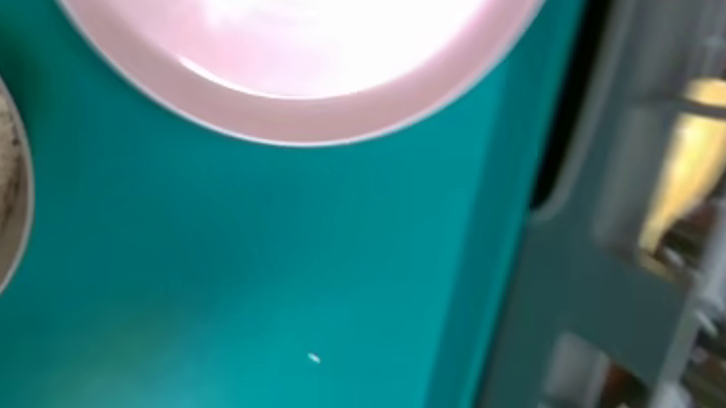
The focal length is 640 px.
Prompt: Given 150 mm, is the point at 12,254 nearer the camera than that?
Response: Nope

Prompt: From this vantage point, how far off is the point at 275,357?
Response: 269 mm

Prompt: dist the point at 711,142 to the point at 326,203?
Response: 132 mm

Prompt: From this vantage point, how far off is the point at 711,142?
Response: 213 mm

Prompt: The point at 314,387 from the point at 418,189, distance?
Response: 98 mm

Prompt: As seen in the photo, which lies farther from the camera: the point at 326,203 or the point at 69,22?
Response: The point at 326,203

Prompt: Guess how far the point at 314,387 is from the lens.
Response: 278 mm

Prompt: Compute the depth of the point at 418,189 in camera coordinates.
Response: 270 mm

